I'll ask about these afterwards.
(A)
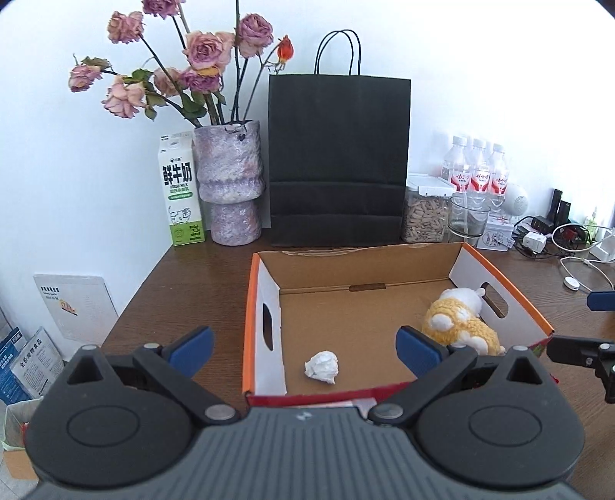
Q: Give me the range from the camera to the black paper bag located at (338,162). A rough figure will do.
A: 50 cm
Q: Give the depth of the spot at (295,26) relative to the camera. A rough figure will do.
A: 45 cm
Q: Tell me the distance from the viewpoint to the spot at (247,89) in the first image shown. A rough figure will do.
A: 51 cm
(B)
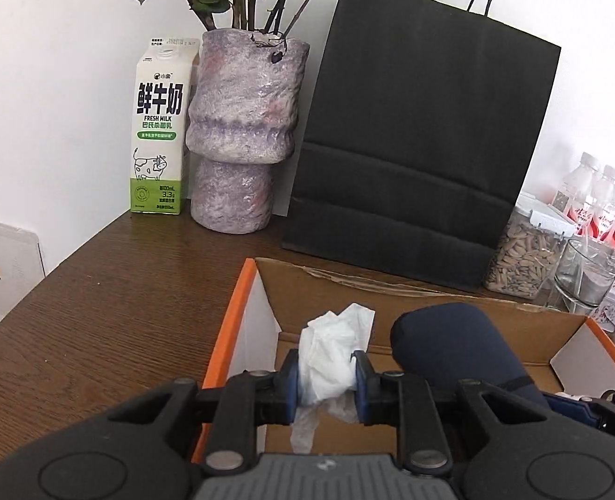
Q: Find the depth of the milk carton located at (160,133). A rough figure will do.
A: 39 cm
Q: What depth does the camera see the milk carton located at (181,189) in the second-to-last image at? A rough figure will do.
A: 53 cm
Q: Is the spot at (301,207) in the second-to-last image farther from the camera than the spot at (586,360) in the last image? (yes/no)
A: yes
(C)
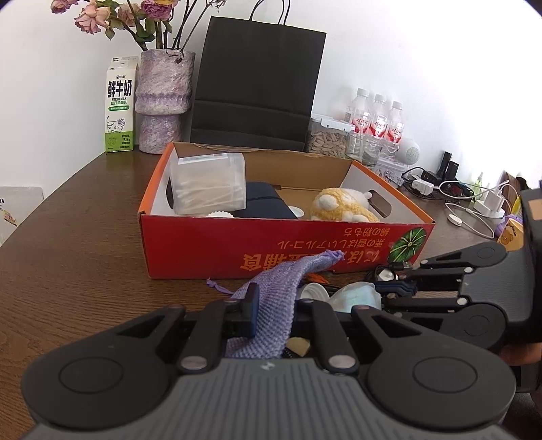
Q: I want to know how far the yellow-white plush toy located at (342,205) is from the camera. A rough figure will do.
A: 31 cm
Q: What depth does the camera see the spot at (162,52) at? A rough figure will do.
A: 39 cm
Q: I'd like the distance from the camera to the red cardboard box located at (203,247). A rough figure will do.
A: 21 cm
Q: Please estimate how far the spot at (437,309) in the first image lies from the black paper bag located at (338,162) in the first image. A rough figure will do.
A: 32 cm
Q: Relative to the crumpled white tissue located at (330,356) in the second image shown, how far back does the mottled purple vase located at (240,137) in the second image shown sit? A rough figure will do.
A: 24 cm
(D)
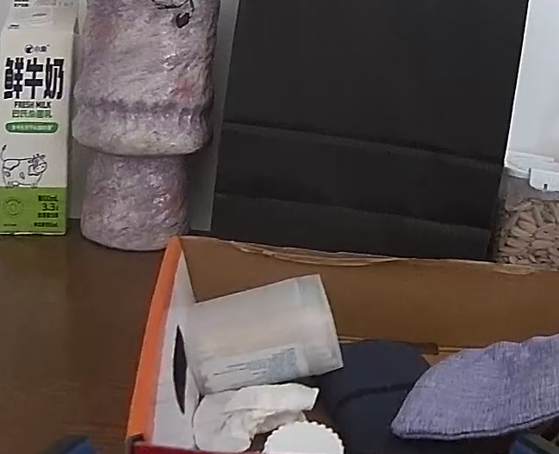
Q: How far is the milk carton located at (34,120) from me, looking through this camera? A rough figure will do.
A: 58 cm
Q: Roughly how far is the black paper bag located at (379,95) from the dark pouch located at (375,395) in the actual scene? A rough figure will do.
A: 31 cm
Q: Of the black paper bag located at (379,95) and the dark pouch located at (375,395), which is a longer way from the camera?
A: the black paper bag
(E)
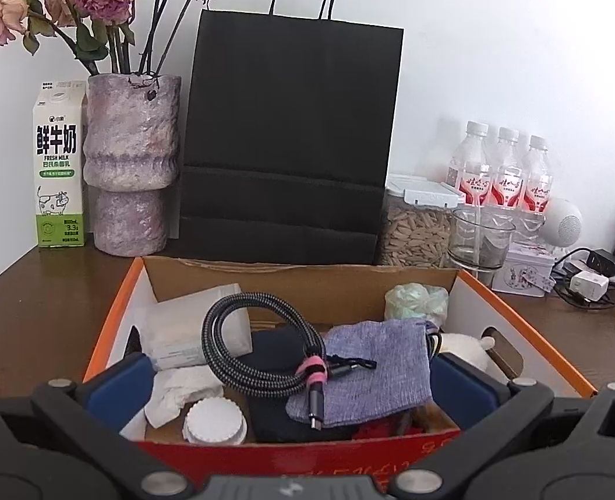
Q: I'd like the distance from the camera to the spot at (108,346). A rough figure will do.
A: 25 cm
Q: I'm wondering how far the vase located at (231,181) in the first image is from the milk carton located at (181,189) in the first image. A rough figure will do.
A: 12 cm
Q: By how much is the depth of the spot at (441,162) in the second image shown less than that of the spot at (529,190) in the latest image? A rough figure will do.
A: 28 cm
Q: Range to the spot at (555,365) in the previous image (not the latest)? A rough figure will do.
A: 31 cm
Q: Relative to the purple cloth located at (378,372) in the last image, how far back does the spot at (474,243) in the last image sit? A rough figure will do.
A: 26 cm
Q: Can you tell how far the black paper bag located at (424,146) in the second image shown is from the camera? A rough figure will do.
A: 35 cm
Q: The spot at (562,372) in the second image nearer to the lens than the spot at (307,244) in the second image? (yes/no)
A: yes
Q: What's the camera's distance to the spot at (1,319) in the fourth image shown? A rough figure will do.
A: 43 cm
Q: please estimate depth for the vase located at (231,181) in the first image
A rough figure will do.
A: 50 cm
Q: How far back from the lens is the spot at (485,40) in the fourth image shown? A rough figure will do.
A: 53 cm
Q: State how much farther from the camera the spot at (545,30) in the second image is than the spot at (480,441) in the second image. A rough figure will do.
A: 28 cm
